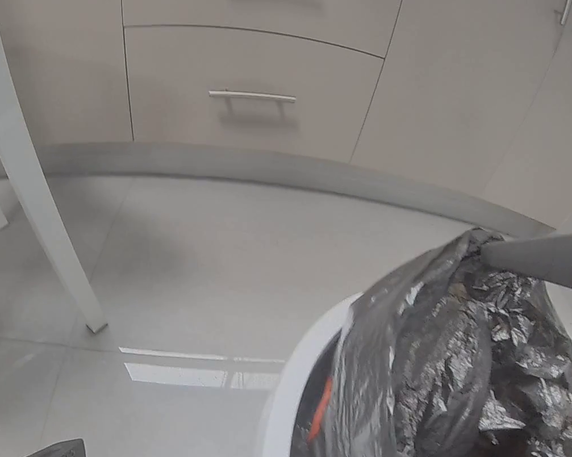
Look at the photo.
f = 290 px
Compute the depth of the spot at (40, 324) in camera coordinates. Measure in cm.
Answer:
About 31.8 cm from the camera.
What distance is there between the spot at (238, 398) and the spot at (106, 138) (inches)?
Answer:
It comes to 21.8 in.
